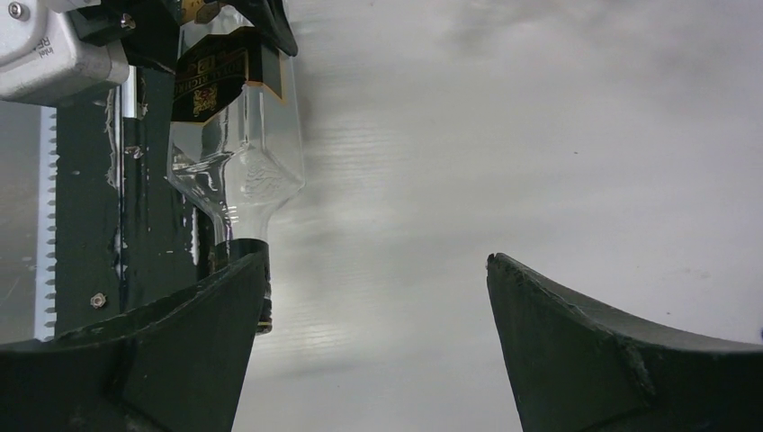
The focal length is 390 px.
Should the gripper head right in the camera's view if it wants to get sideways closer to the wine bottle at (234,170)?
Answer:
No
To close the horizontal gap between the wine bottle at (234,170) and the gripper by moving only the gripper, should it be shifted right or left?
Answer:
Left
